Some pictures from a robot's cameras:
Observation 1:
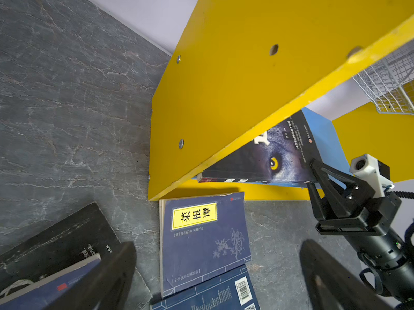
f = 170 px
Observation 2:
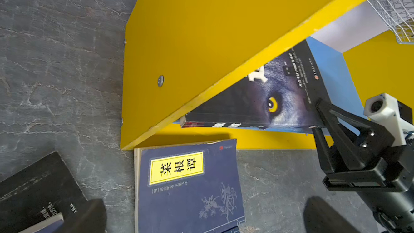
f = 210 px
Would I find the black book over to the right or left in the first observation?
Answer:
left
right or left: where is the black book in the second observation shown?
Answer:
left
